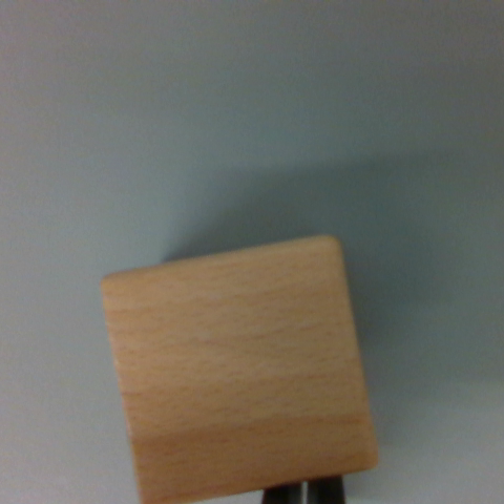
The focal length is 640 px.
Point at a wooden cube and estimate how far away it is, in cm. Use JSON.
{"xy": [237, 359], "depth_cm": 11.7}
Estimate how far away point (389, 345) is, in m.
0.158
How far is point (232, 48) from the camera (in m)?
0.152
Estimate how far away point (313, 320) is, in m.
0.117
